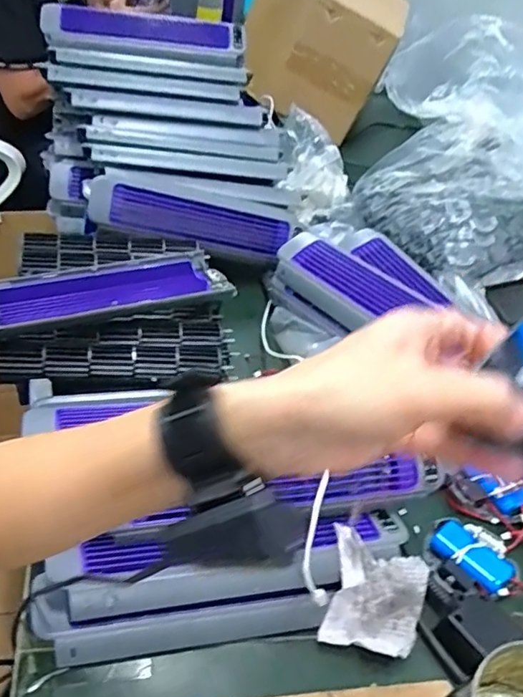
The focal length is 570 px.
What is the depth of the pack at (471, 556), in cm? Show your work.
Opposite edges: (433, 529), (508, 587)
Real size ≈ 8.5 cm
Size in pixels = √((508 - 433)² + (587 - 529)²) = 95 px
Distance from the camera = focal length × real size / size in pixels = 570 × 8.5 / 95 = 51.0 cm
